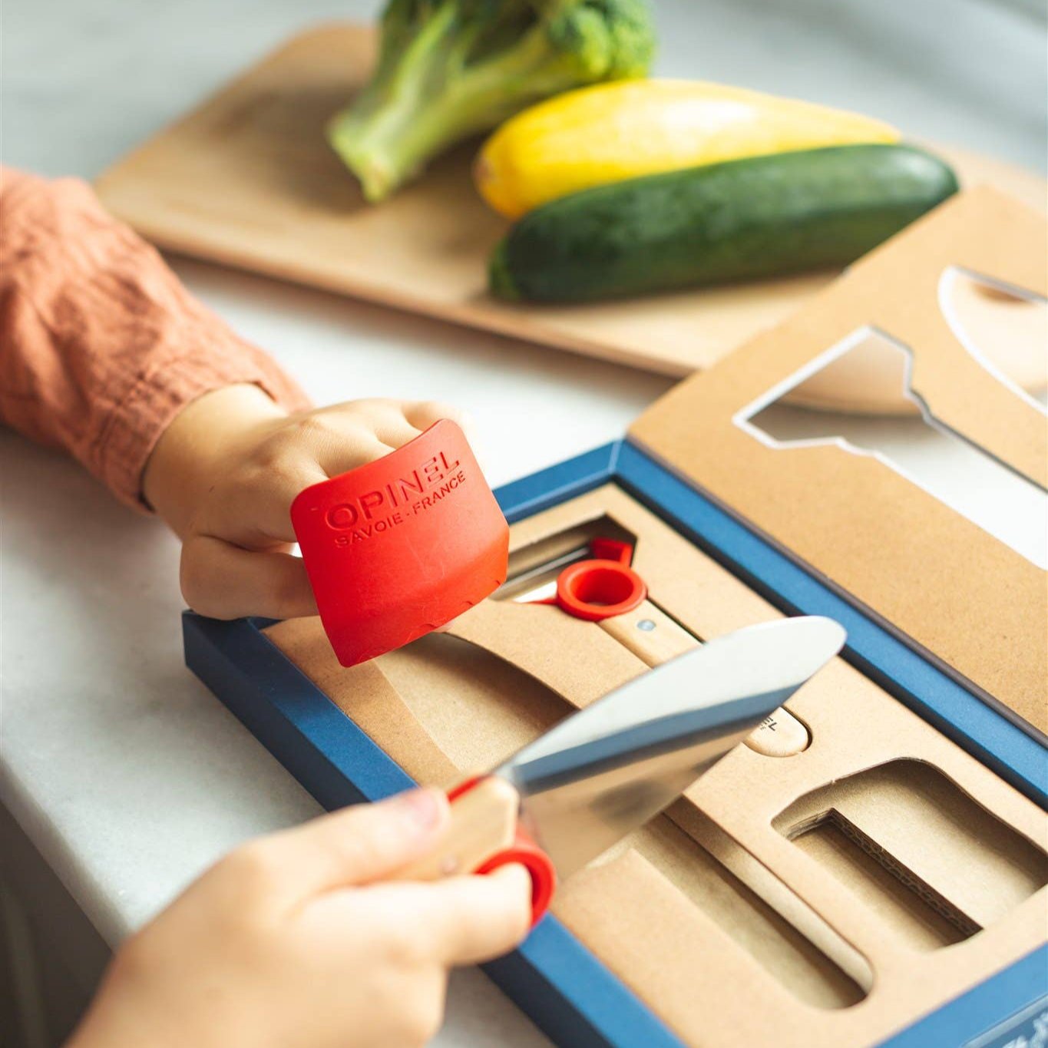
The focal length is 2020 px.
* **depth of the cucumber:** 76 cm
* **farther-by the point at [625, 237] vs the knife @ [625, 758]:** 25 cm
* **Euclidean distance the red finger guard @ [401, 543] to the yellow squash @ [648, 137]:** 31 cm
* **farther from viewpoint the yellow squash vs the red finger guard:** the yellow squash
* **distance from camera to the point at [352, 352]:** 78 cm
